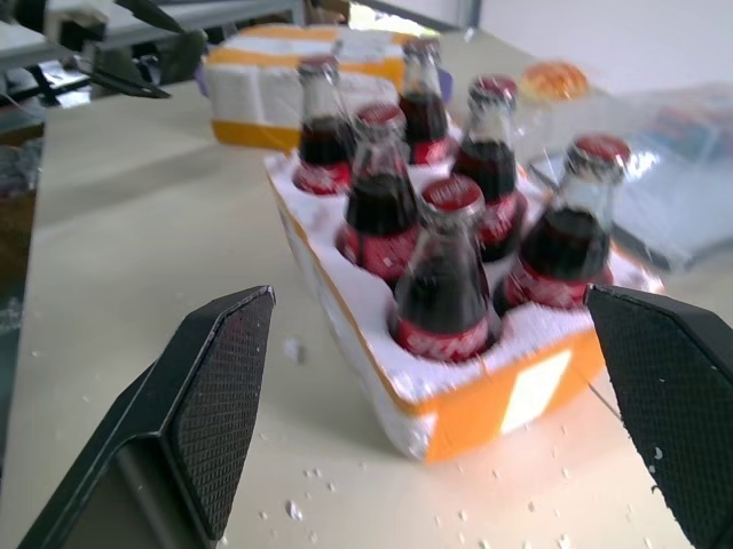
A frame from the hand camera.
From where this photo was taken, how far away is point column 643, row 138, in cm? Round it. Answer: Estimated at 53 cm.
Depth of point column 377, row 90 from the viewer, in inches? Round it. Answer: I'd estimate 20 in.
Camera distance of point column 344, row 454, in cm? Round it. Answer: Its depth is about 30 cm.
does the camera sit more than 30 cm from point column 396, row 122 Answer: nope
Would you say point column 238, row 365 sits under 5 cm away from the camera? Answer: nope
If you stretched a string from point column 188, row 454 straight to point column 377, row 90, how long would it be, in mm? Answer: They're about 512 mm apart.
